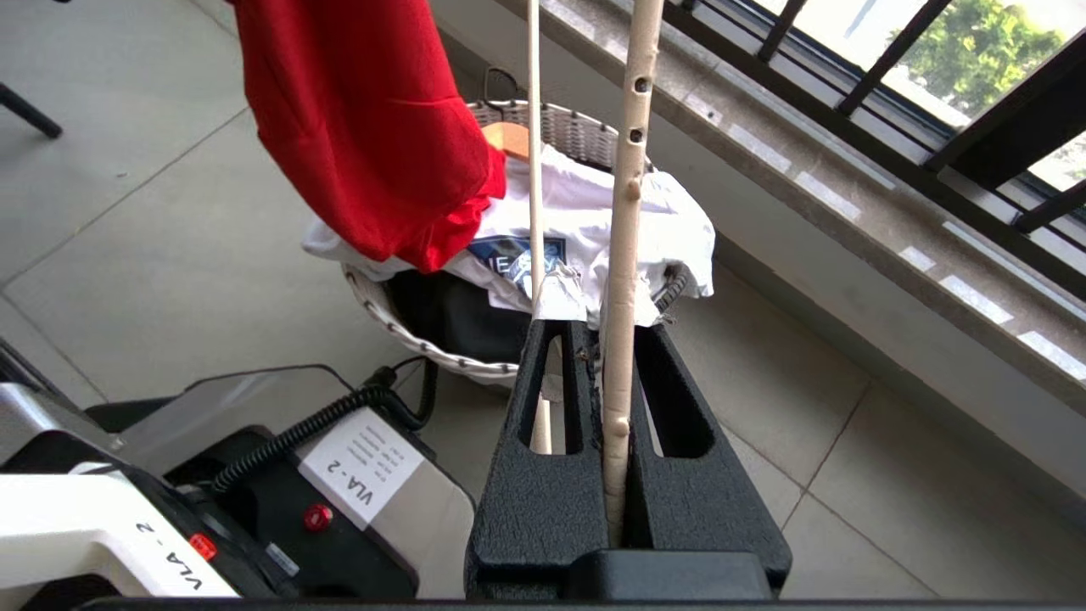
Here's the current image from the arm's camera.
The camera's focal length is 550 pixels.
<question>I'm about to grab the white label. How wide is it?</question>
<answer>102 millimeters</answer>
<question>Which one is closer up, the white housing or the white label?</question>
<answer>the white housing</answer>
